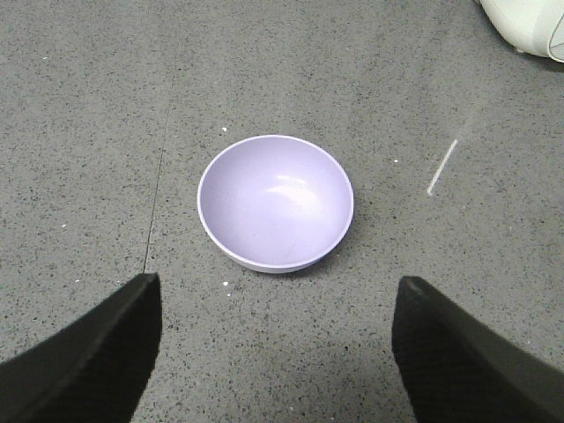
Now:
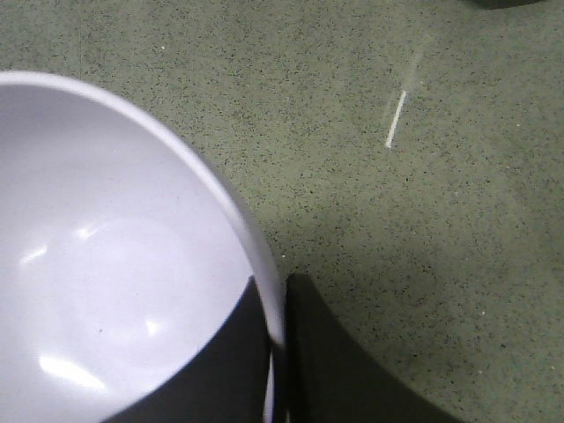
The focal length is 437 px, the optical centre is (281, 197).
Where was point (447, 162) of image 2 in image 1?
[503, 198]
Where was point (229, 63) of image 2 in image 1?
[308, 80]
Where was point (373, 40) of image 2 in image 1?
[442, 81]
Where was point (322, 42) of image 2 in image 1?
[394, 76]
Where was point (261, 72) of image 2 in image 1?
[335, 92]
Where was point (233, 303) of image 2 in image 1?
moved
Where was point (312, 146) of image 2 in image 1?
[376, 163]
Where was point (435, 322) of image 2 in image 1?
hidden
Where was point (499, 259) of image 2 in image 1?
[547, 294]
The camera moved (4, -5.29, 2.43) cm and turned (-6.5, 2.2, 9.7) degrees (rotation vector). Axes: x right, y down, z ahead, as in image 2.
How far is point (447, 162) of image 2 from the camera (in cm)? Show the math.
Same point in image 1: (503, 198)
Lens distortion: small
Corrected for the turn = (503, 198) rotated by (6.5, -2.2, -9.7) degrees = (477, 113)
Parallax in y = 113 - 162 = -49 px
Pixels from centre = 113 - 197 = -84 px
Depth = (focal length * move down - pixels from centre * move ahead) / parallax = (437 * (-5.29) - (-84) * 2.43) / (-49) = (-2311.73 - (-204.12)) / (-49) = -2107.61 / (-49) = 43.0 cm
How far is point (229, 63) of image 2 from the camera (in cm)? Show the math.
Same point in image 1: (308, 80)
Lens distortion: small
Corrected for the turn = (308, 80) rotated by (6.5, -2.2, -9.7) degrees = (267, 24)
Parallax in y = 24 - 63 = -39 px
Pixels from centre = 24 - 197 = -173 px
Depth = (focal length * move down - pixels from centre * move ahead) / parallax = (437 * (-5.29) - (-173) * 2.43) / (-39) = (-2311.73 - (-420.39)) / (-39) = -1891.34 / (-39) = 48.5 cm
